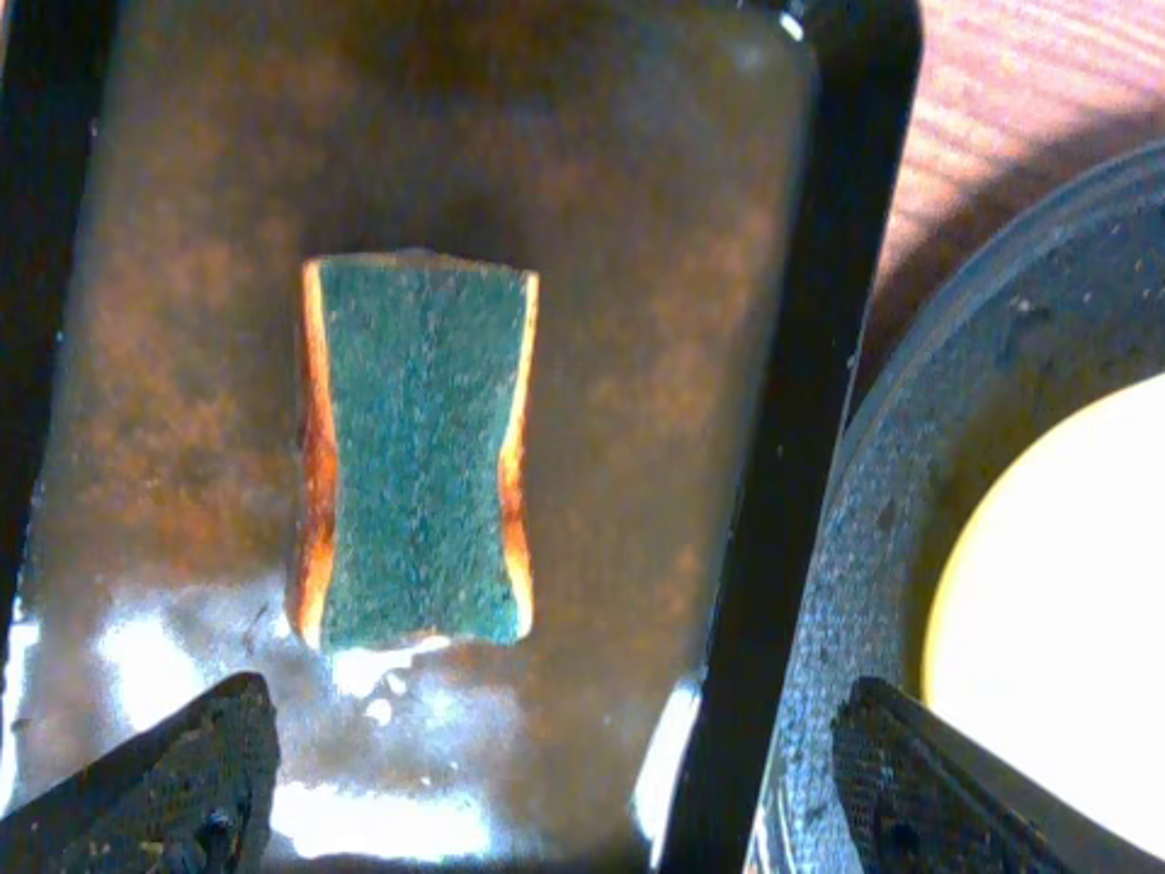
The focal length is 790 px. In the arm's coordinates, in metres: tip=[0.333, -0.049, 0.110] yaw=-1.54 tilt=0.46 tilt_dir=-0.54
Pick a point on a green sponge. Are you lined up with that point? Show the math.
Green sponge: at (421, 455)
Where the gripper would land: (453, 559)
Gap right in the picture: about -0.007 m
Gap up in the picture: about 0.023 m
Picture right, in the arm's axes = (cos(yaw), sin(yaw)) = (cos(-1.54), sin(-1.54)) = (0.031, -1.000)
Picture up, in the arm's axes = (-sin(yaw), cos(yaw)) = (1.000, 0.031)
Move = gap right * picture right + gap up * picture up = -0.007 * (0.031, -1.000) + 0.023 * (1.000, 0.031) = (0.023, 0.008) m
Target = tip + move = (0.333, -0.049) + (0.023, 0.008) = (0.356, -0.041) m
Distance to move = sqrt(0.023^2 + 0.008^2) = 0.024 m
Lined up (within 0.02 m)? 0.024 >= 0.02, so no
